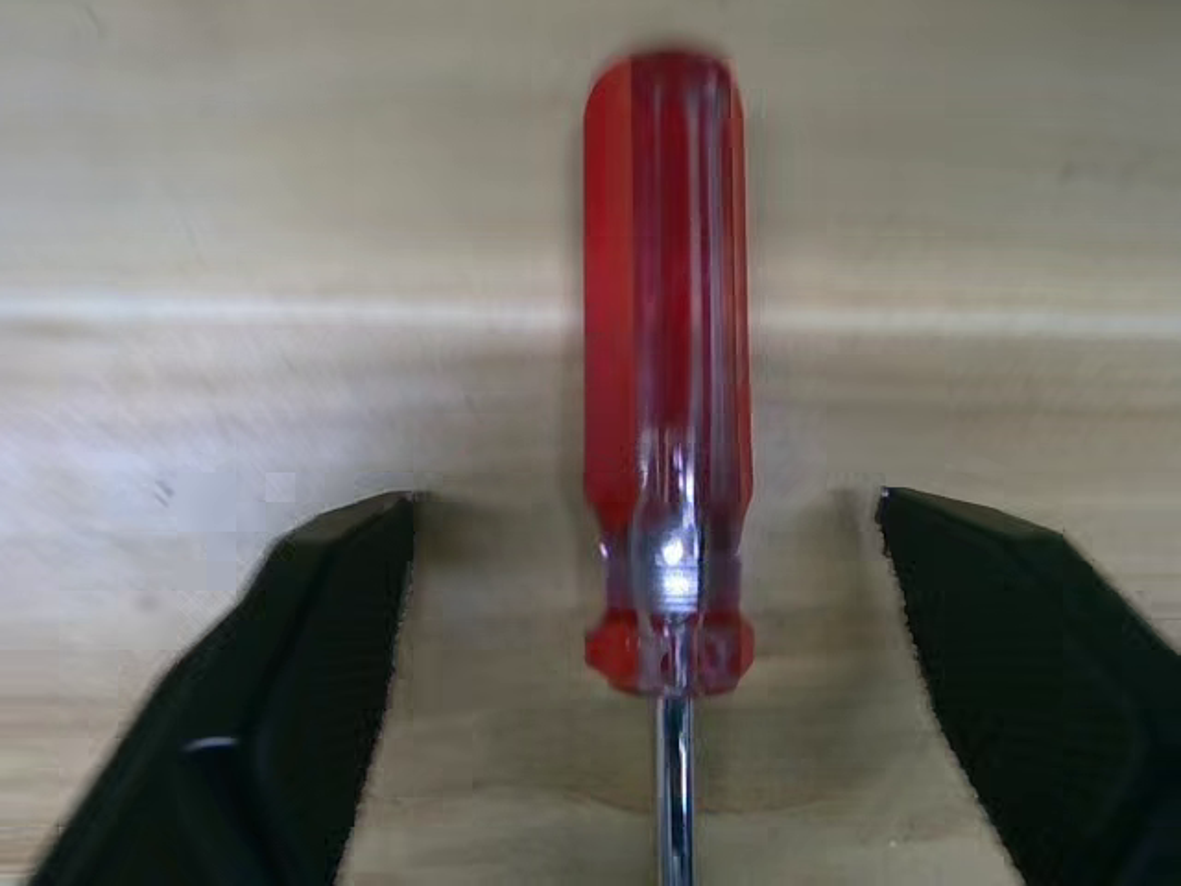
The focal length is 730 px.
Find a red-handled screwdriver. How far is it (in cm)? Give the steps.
Position in the image: (665, 370)
Edges: (585, 467), (751, 466)
Size in pixels = sqrt((751 - 585)^2 + (467 - 466)^2) = 166 px
Actual size: about 2.2 cm
Distance from the camera = focal length * actual size / size in pixels = 730 * 2.2 / 166 = 9.7 cm
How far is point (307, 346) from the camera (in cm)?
10.3
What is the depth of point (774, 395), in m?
0.11
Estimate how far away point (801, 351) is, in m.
0.11
